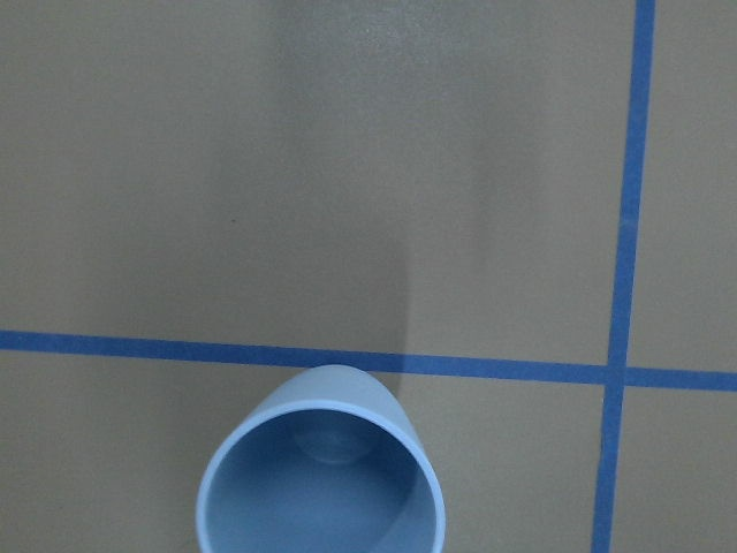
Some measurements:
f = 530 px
<question>Camera-to-point (719, 68) range (cm)? No need to be exact.</question>
<answer>27 centimeters</answer>
<question>Could you tell me how far apart point (326, 343) and point (719, 68) really are (cm)? No need to be exact.</question>
<answer>24 centimeters</answer>
<question>depth from camera for point (342, 161)
(in cm) No need to be exact.</question>
<answer>27 centimeters</answer>
<question>What's the camera's distance to point (716, 104) (cm)? No need to be exact.</question>
<answer>27 centimeters</answer>
<question>What is the distance between point (716, 104) and point (342, 161), measured point to point (cm)? No need to be exact.</question>
<answer>19 centimeters</answer>
<question>Give an estimate of the distance between point (576, 204) and point (180, 464). (in cm) No need to be exact.</question>
<answer>24 centimeters</answer>
<question>Estimate depth: point (326, 343). (in cm) No need to be exact.</question>
<answer>27 centimeters</answer>
<question>Give me the range from the camera to point (580, 307). (in cm) No need to be exact.</question>
<answer>27 centimeters</answer>
